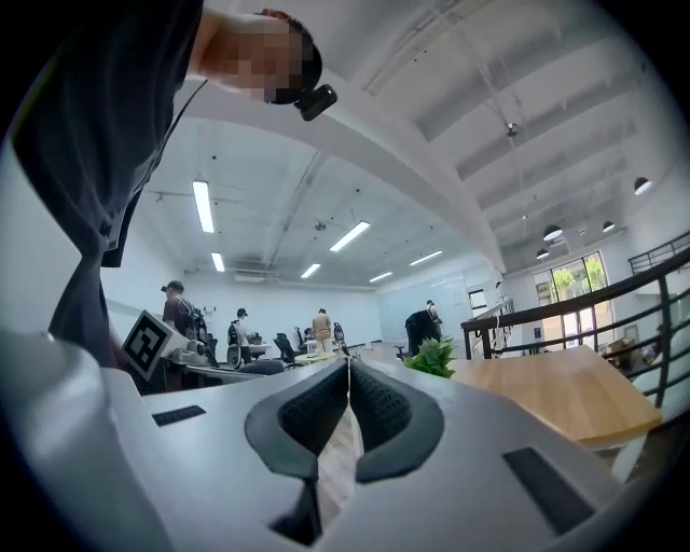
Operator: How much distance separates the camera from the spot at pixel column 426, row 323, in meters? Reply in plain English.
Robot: 2.35 m or so.
